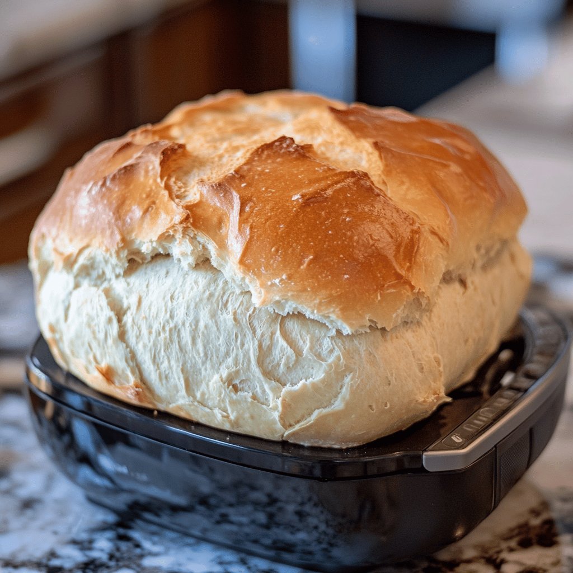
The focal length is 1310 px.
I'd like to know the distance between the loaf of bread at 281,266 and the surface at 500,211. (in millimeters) 148
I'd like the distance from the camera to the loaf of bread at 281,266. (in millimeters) 600
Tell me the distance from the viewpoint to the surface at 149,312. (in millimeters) 638
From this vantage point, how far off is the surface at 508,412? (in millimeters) 633
